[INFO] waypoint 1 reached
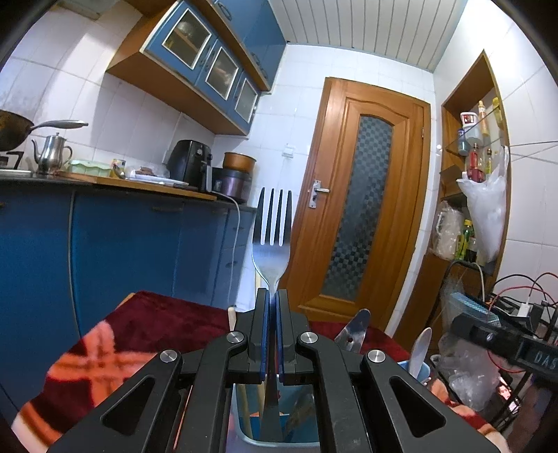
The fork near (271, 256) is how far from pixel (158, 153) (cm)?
129.4cm

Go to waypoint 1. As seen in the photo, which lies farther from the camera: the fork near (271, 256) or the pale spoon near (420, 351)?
the pale spoon

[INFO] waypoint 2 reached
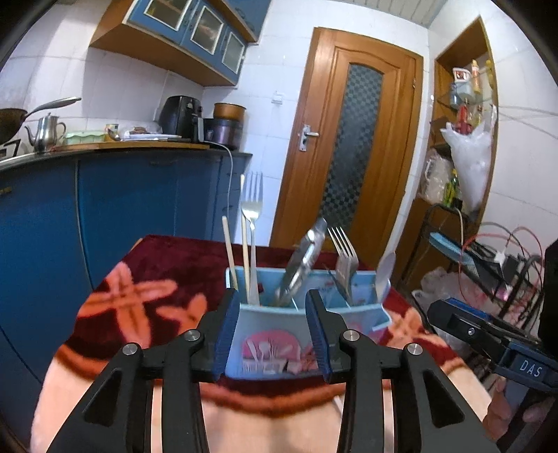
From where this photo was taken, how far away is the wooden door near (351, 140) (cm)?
125.1cm

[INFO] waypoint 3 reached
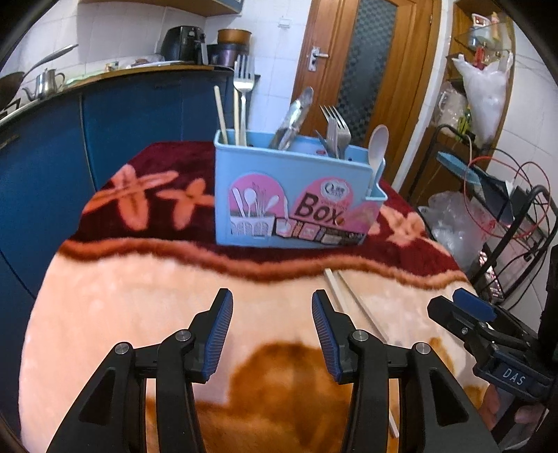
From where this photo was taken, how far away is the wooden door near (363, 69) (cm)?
95.5cm

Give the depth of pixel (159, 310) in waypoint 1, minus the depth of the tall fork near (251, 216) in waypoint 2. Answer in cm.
10.2cm

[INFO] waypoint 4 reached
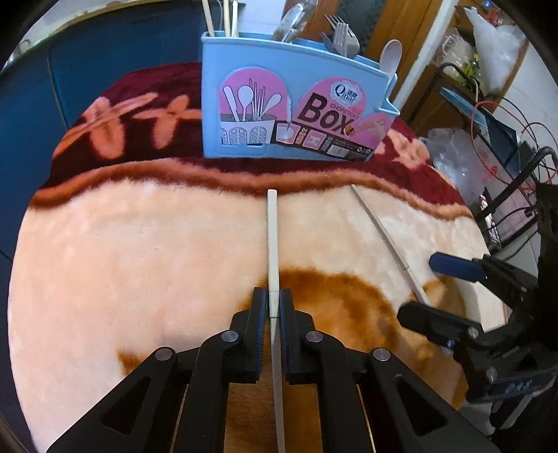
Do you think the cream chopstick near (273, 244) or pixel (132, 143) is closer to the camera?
the cream chopstick near (273, 244)

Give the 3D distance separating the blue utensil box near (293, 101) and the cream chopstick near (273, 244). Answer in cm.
10.8cm

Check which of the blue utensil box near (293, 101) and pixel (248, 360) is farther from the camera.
the blue utensil box near (293, 101)

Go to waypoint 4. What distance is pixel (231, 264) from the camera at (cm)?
13.0cm

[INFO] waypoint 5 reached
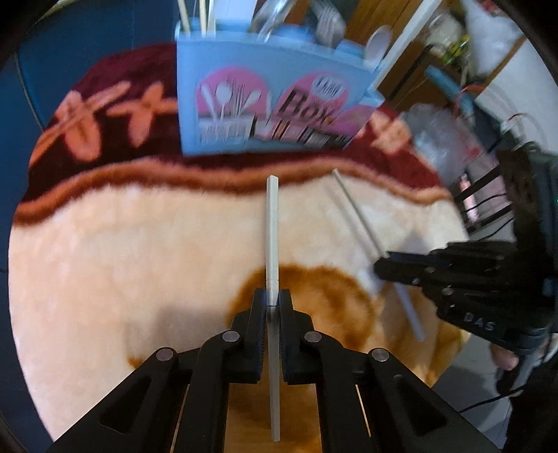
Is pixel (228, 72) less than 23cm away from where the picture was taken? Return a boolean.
true

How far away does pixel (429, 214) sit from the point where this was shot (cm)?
22.4cm

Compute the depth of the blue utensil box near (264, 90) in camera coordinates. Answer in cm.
12.4cm

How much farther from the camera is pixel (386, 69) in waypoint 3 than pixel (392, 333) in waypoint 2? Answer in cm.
60.1cm

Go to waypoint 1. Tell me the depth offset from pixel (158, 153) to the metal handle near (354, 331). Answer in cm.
-94.6cm

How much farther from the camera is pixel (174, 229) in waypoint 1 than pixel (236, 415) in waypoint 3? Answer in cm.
66.5cm

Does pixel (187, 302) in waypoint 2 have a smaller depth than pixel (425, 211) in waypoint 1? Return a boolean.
true

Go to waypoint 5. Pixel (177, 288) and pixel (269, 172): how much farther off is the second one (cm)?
5.0cm

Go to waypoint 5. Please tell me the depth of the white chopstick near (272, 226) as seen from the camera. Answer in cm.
14.6cm

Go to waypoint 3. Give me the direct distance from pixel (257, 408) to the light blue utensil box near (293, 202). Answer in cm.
17.4cm

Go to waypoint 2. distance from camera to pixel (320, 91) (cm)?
114.8cm

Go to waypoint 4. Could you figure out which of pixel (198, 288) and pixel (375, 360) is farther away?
pixel (198, 288)

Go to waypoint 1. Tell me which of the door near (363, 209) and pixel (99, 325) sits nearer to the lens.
pixel (99, 325)

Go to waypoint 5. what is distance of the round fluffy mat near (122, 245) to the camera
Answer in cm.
12.3cm

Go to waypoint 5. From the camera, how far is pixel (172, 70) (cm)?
20.5cm

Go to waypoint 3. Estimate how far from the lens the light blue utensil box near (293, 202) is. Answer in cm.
19.7cm

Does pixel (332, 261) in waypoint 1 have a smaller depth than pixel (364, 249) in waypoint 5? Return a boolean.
false

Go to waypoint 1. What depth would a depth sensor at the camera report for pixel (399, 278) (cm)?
128.2cm

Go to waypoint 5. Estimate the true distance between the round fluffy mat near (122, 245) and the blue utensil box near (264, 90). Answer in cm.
14.6cm

